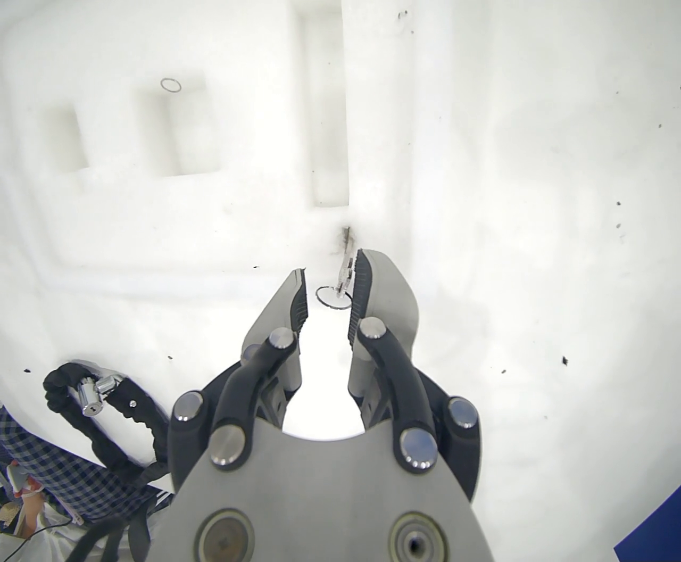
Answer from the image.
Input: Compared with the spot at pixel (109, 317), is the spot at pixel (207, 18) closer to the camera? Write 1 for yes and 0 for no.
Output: 1
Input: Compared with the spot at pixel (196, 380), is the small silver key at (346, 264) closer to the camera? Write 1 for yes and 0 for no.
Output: 1
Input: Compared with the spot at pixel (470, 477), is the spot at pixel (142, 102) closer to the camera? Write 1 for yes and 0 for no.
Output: 0
